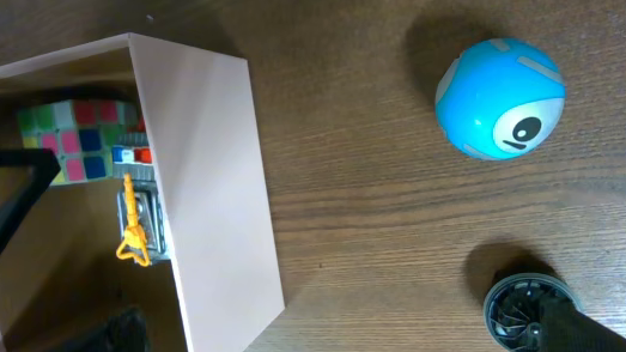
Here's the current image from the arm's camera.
true distance the point at <461, 314> to the point at <158, 122>: 21.6 centimeters
the point at <158, 122> depth value: 19.8 centimeters
distance camera to the point at <308, 186>: 27.5 centimeters
real distance the point at <220, 242> to the point at <487, 2>: 20.7 centimeters
the point at <487, 2> or the point at <249, 156> nearer camera: the point at <487, 2>
the point at <220, 242> observed depth: 23.4 centimeters
the point at <66, 313> observed depth: 33.0 centimeters
